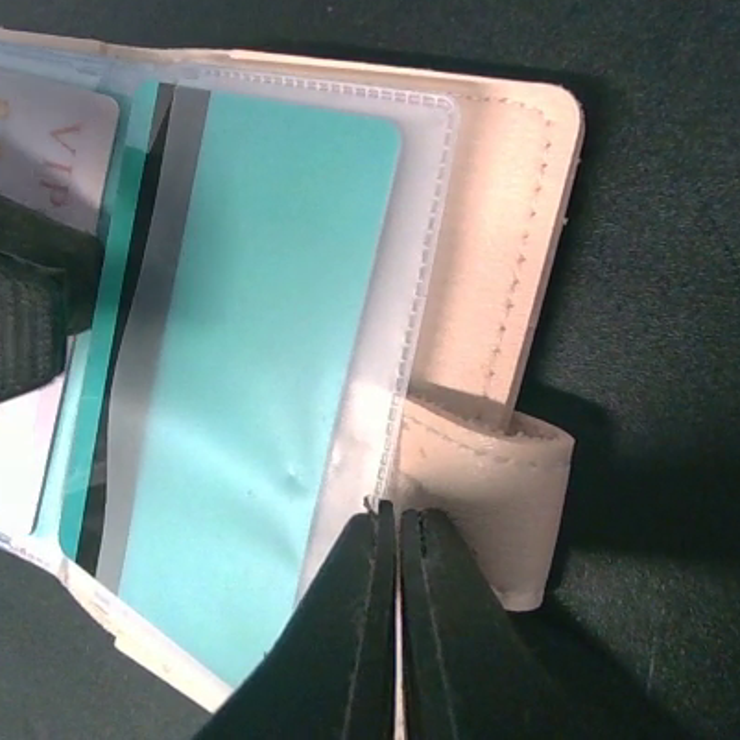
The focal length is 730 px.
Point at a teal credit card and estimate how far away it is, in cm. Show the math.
Position in the image: (220, 353)
Edges: (151, 621), (274, 100)
Size in pixels = sqrt((274 - 151)^2 + (621 - 100)^2) = 535 px
True size: about 8.6 cm
Depth = focal length * true size / size in pixels = 730 * 8.6 / 535 = 11.7 cm
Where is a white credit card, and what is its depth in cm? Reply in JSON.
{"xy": [26, 135], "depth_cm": 14.0}
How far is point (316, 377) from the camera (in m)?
0.10
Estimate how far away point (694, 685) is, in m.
0.08
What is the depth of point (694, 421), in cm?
8.3
